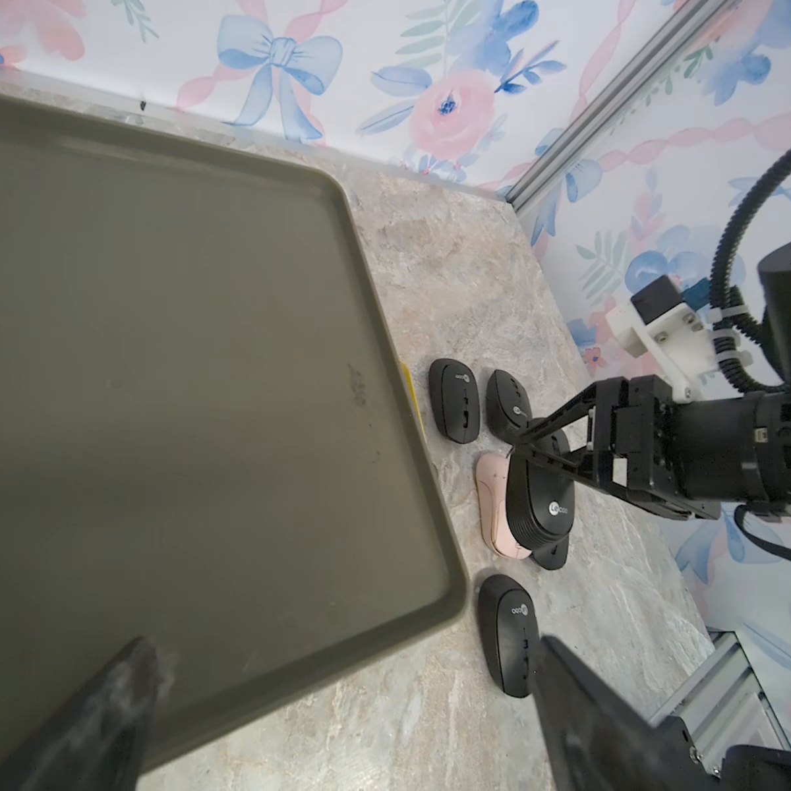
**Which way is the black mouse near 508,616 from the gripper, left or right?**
right

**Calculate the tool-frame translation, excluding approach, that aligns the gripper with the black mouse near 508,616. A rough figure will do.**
right 0.15 m and down 0.26 m

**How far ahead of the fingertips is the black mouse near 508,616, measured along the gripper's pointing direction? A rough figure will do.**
0.22 m

